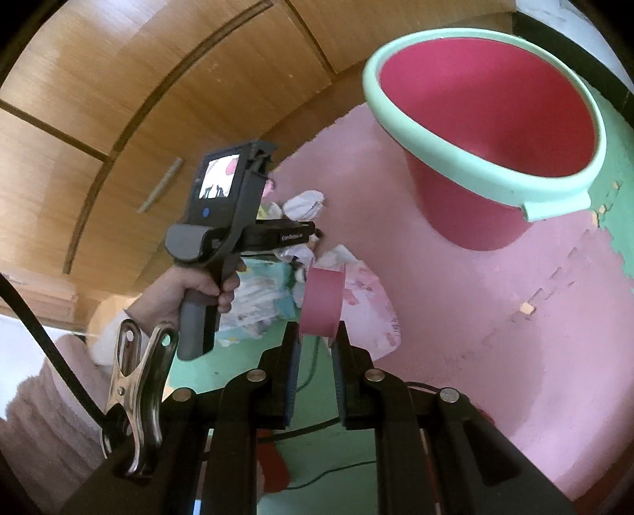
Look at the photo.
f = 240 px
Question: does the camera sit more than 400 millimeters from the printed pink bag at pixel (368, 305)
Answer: no

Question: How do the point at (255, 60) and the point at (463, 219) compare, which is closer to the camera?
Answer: point at (463, 219)

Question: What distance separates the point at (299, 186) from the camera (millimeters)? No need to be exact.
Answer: 506

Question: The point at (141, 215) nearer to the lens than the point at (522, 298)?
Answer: no

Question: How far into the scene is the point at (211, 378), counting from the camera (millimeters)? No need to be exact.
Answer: 489

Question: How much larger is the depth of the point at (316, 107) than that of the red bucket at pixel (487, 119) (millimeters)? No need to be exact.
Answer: 202

